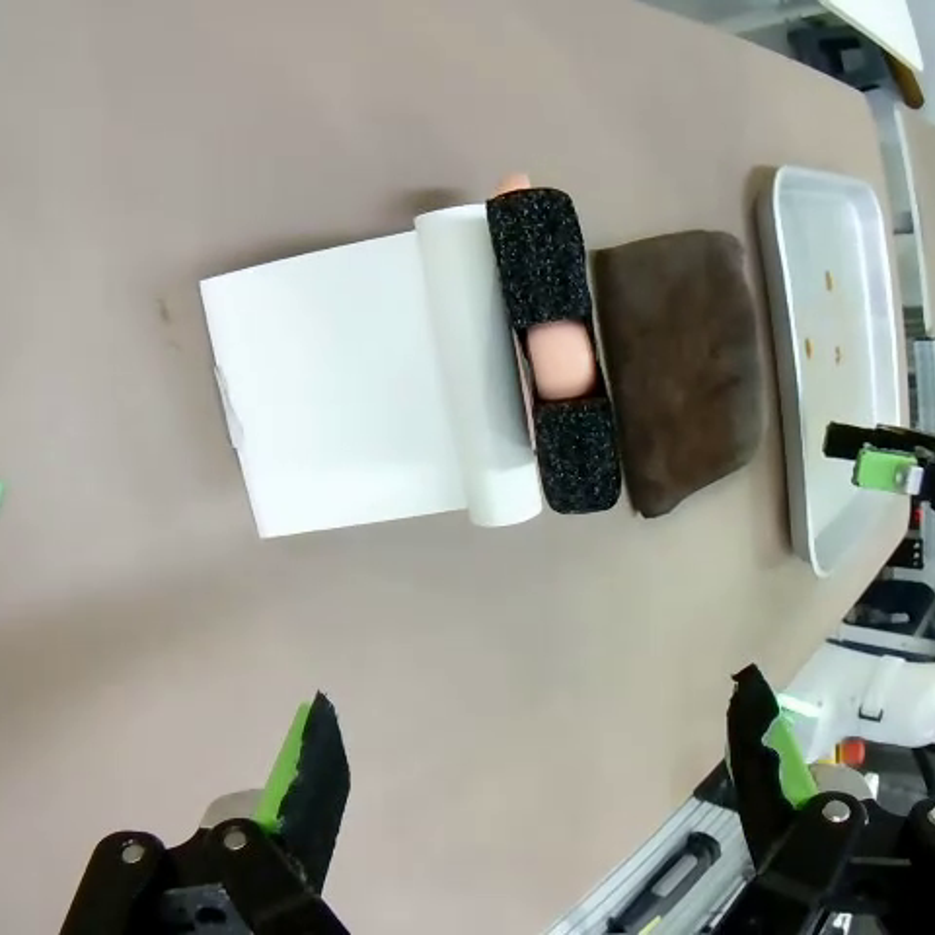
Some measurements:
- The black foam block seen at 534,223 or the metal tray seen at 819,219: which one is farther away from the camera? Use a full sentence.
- As for the black foam block seen at 534,223 and the metal tray seen at 819,219, the farther away is the metal tray.
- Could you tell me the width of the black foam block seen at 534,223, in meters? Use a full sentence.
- The real width of the black foam block seen at 534,223 is roughly 0.021 meters.
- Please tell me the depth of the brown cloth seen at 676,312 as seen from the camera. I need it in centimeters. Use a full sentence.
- Seen from the camera, the brown cloth seen at 676,312 lies at a depth of 42.3 centimeters.
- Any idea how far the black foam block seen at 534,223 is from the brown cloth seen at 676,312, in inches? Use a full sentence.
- A straight line from the black foam block seen at 534,223 to the brown cloth seen at 676,312 would be 11.5 inches long.
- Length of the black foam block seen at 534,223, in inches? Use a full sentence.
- Measured end to end, the black foam block seen at 534,223 is approximately 1.3 inches.
